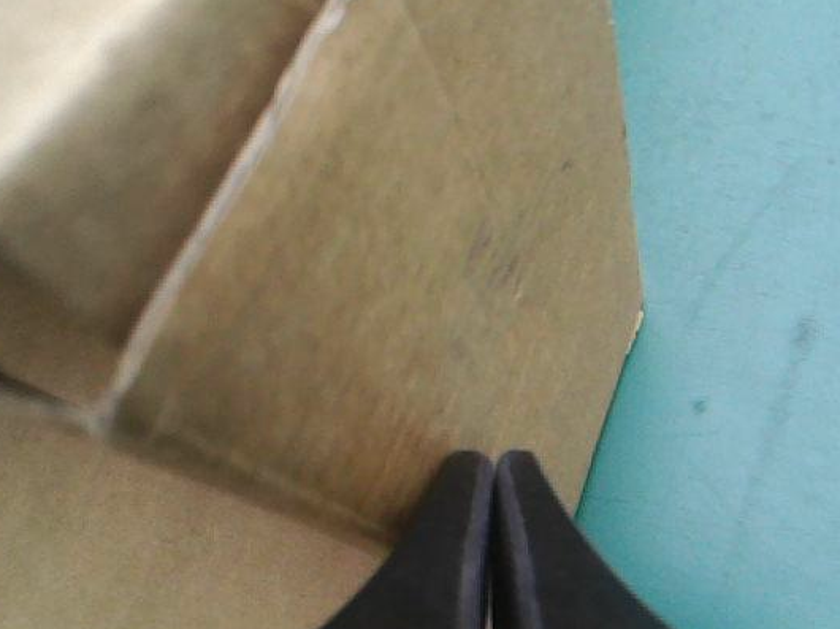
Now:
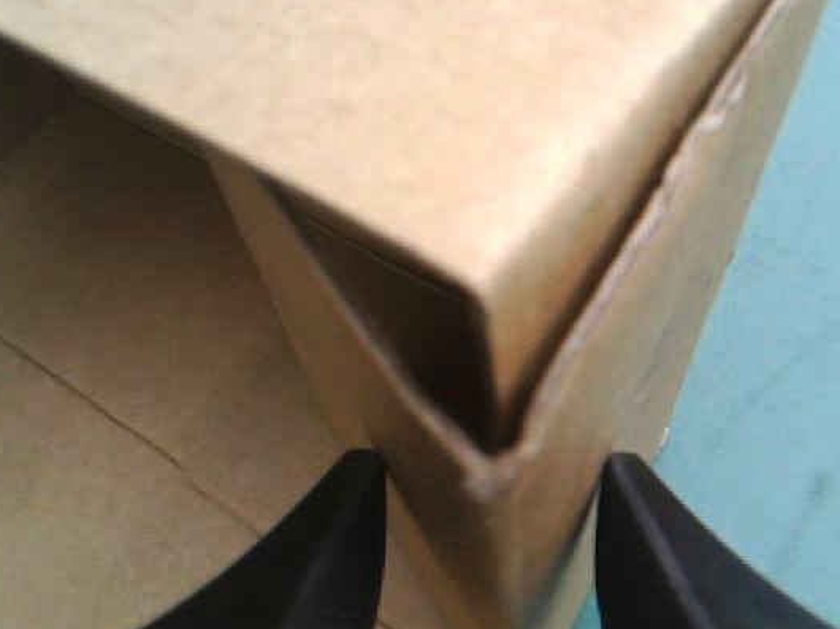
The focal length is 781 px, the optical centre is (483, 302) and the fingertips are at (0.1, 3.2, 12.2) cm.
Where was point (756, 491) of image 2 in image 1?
[740, 353]
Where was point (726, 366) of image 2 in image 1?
[691, 237]
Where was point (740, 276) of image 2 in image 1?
[691, 143]
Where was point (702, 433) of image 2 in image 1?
[678, 308]
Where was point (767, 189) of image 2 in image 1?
[703, 44]
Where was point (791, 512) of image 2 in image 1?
[778, 364]
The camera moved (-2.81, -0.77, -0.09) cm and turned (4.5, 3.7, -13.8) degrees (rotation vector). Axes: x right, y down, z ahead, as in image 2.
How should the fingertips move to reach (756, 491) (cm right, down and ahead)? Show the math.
In image 1: (740, 353)
Lens distortion: small
Without the rotation = (740, 353) rotated by (-4.5, -3.7, 13.8) degrees = (662, 467)
Parallax in x = 662 − 756 = -94 px
Pixels from centre = 662 − 483 = 179 px
Depth = (focal length × move right − pixels from centre × move ahead) / parallax = (781 × (-2.81) − 179 × (-0.09)) / (-94) = (-2194.61 − (-16.11)) / (-94) = -2178.5 / (-94) = 23.2 cm
Right of the camera = (x − centre x) × depth / focal length = (756 − 483) × 23.2 / 781 = 8.1 cm
Down from the camera = (y − centre y) × depth / focal length = (491 − 302) × 23.2 / 781 = 5.6 cm
Offset = (right, down, depth) − fingertips = (8.1, 5.6, 23.2) − (0.1, 3.2, 12.2) = (8.0, 2.4, 11.0) cm
Would closing now pinch that exact spot? no
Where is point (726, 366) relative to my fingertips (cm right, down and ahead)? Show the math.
In image 1: (691, 237)
Lens distortion: small
Without the rotation = (691, 237) rotated by (-4.5, -3.7, 13.8) degrees = (640, 343)
Parallax in x = 640 − 726 = -86 px
Pixels from centre = 640 − 483 = 157 px
Depth = (focal length × move right − pixels from centre × move ahead) / parallax = (781 × (-2.81) − 157 × (-0.09)) / (-86) = (-2194.61 − (-14.13)) / (-86) = -2180.48 / (-86) = 25.4 cm
Right of the camera = (x − centre x) × depth / focal length = (726 − 483) × 25.4 / 781 = 7.9 cm
Down from the camera = (y − centre y) × depth / focal length = (366 − 302) × 25.4 / 781 = 2.1 cm
Offset = (right, down, depth) − fingertips = (7.9, 2.1, 25.4) − (0.1, 3.2, 12.2) = (7.8, -1.1, 13.2) cm
Would closing now pinch that exact spot? no
